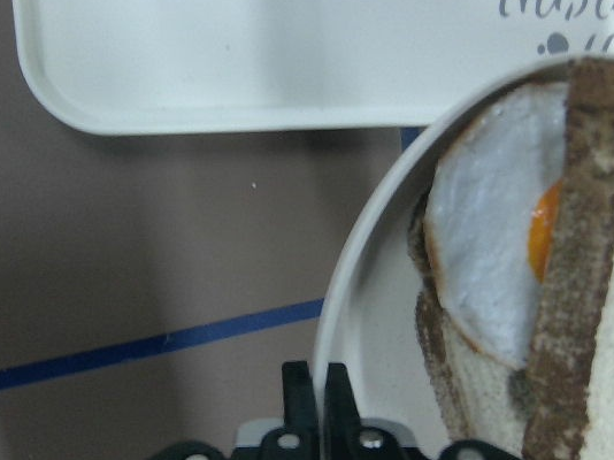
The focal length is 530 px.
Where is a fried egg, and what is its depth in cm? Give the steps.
Location: (491, 207)
Opposite edges: (467, 339), (513, 91)
Size in the image = sqrt((513 - 467)^2 + (339 - 91)^2) = 252 px
True size: about 8.0 cm
Depth = focal length * true size / size in the image = 530 * 8.0 / 252 = 16.8 cm
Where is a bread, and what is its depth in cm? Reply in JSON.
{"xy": [560, 412], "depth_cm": 15.9}
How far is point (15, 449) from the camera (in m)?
0.257
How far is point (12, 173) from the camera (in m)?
0.238
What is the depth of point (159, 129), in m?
0.247
